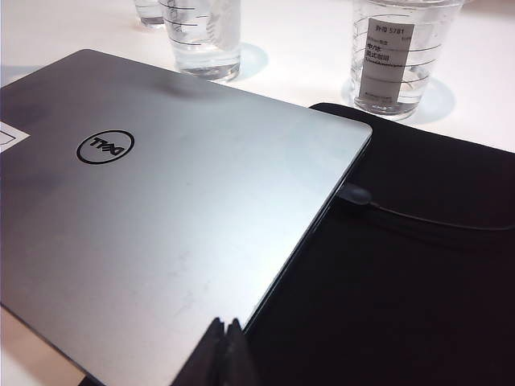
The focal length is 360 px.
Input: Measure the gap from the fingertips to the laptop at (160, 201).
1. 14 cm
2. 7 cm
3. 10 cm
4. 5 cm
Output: 1
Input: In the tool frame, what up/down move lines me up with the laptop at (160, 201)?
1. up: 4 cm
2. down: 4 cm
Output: 2
